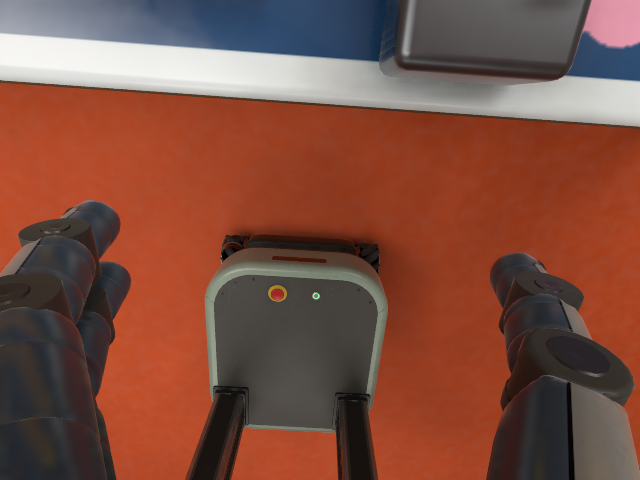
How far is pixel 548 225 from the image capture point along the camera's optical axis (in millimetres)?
1094

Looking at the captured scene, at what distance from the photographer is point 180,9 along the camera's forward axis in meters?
0.213

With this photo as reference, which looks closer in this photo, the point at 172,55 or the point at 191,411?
the point at 172,55

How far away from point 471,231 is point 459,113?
94.6 cm

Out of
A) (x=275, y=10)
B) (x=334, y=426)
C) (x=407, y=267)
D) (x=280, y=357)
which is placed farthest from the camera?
(x=407, y=267)

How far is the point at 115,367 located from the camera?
130.6 cm

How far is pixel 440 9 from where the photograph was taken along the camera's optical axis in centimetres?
16.1

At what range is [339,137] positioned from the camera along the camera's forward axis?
100.1 centimetres

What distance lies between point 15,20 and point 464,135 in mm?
998

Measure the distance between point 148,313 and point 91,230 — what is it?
1.267 m

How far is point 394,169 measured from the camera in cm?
103.3

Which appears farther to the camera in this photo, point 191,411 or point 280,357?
point 191,411

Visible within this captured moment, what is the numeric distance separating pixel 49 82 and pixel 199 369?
4.114 feet

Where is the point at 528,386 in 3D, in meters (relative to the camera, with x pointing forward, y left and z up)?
(0.071, -0.042, -0.030)

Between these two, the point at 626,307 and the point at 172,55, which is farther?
the point at 626,307

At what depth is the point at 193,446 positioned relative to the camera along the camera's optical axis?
1454 mm

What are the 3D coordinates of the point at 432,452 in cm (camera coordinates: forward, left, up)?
(146.0, -46.9, -88.5)

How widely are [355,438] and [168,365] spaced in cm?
77.5

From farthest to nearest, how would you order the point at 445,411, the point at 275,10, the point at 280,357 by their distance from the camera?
1. the point at 445,411
2. the point at 280,357
3. the point at 275,10

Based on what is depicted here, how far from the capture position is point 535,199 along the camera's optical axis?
1064mm

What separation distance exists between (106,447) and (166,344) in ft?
4.409

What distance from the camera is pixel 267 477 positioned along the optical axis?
59.85 inches

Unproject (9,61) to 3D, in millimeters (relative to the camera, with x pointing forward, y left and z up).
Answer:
(224, 198, 114)
